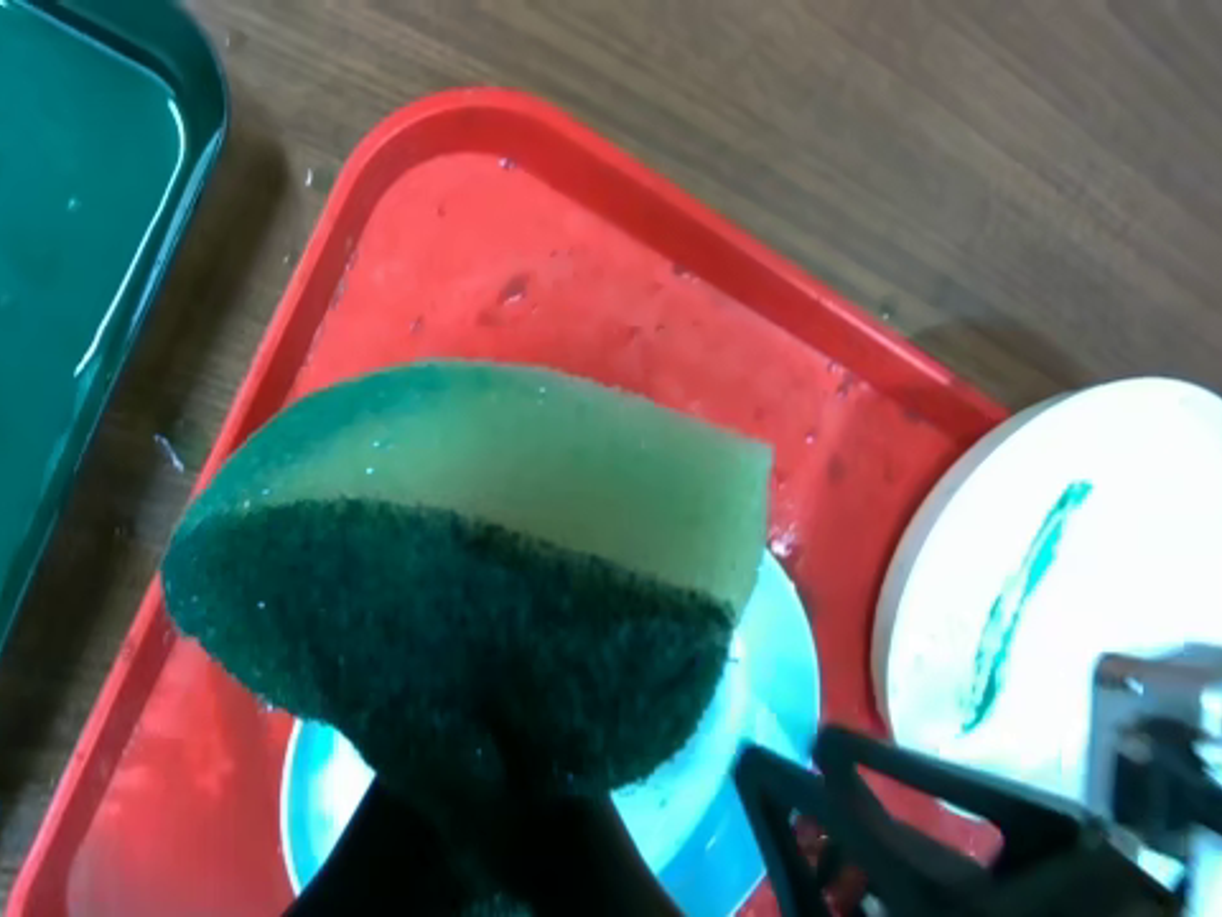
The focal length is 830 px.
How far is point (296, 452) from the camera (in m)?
0.08
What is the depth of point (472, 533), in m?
0.07
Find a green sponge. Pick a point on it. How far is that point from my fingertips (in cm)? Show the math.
Where the fingertips would meet: at (485, 753), depth ≈ 9.5 cm
Green sponge: at (459, 569), depth ≈ 7.0 cm
Ahead = object depth - fingertip depth = 7.0 - 9.5 = -2.5 cm
Right of the fingertips ≈ -0.2 cm
Down from the fingertips ≈ -2.5 cm
Distance = √(ahead² + right² + down²) = √((-2.5)² + (-0.2)² + (-2.5)²) = 3.5 cm
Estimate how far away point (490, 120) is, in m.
0.23
